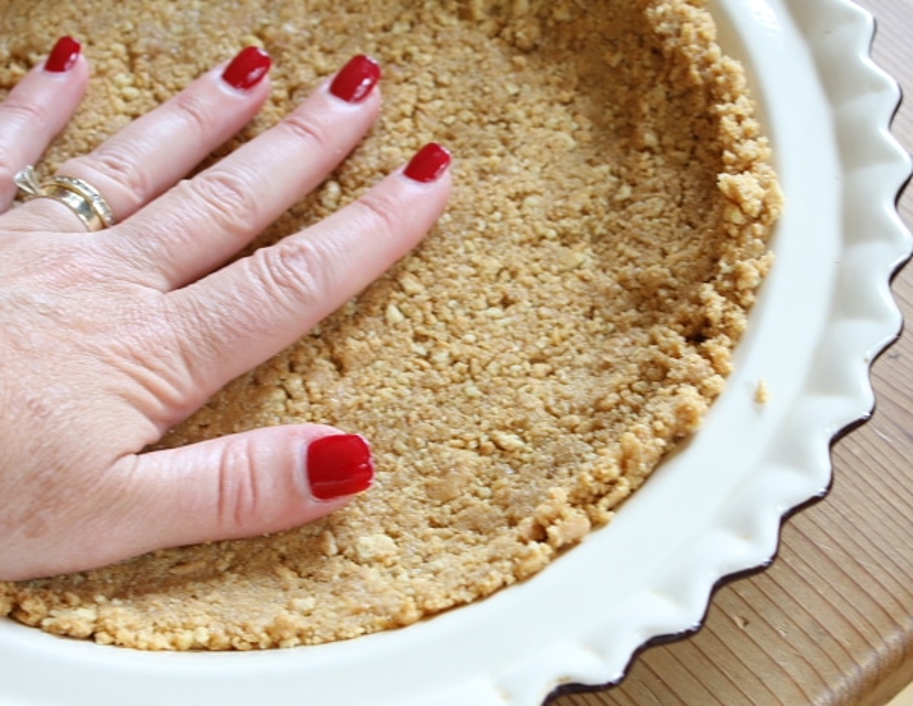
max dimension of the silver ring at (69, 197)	2.3 centimeters
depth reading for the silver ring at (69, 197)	34.4 centimeters
